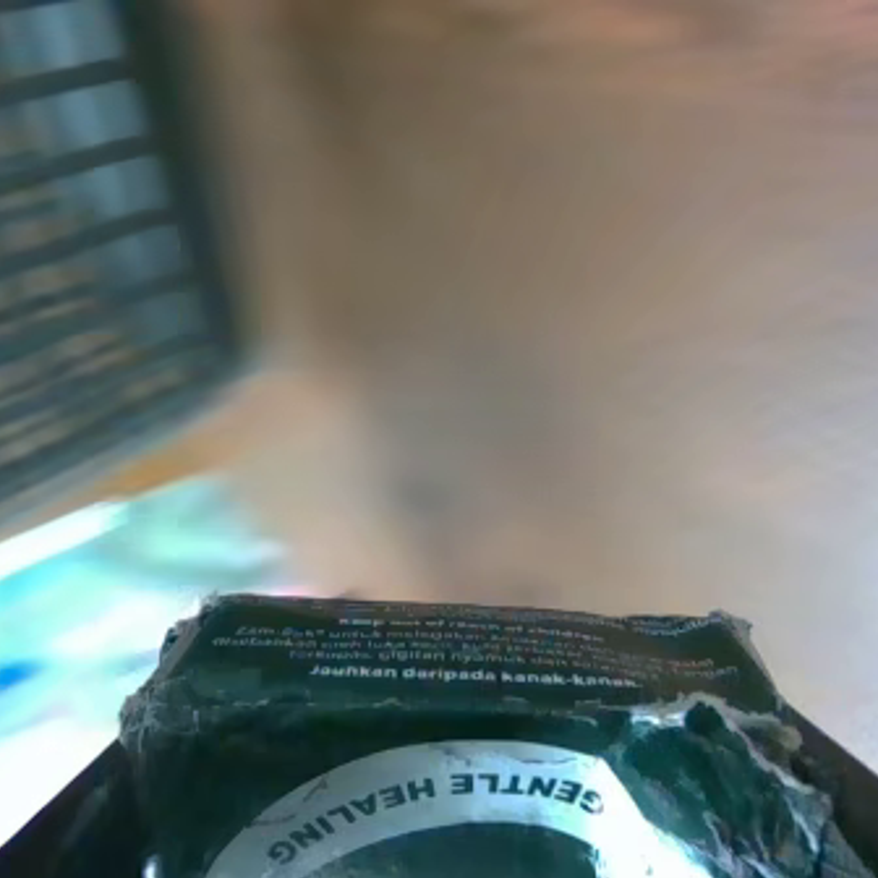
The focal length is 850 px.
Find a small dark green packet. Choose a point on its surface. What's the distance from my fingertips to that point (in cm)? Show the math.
Where the fingertips would meet: pixel (419, 778), depth ≈ 9.5 cm
Small dark green packet: pixel (432, 769), depth ≈ 7.6 cm
Ahead = object depth - fingertip depth = 7.6 - 9.5 = -1.9 cm
Right of the fingertips ≈ 0.1 cm
Down from the fingertips ≈ -0.8 cm
Total distance = √(ahead² + right² + down²) = √((-1.9)² + 0.1² + (-0.8)²) = 2.1 cm
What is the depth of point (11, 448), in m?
0.443
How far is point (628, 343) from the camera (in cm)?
22.8
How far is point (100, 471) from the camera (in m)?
0.486
